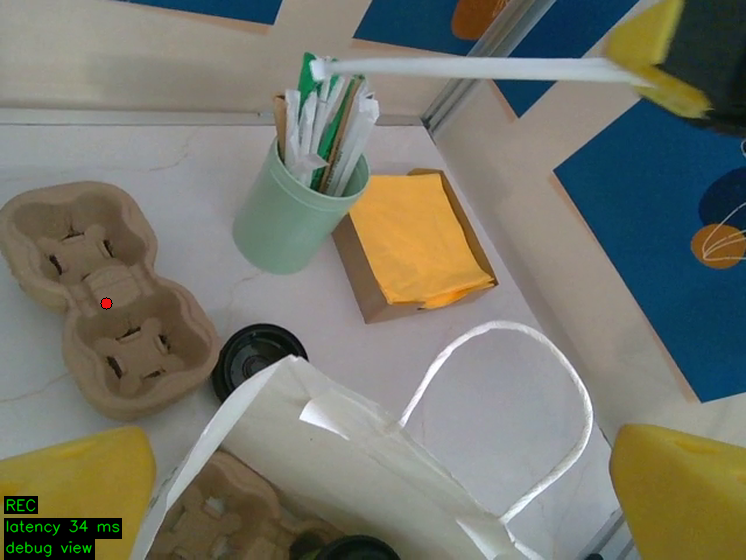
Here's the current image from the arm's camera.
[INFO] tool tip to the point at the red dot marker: 0.355 metres
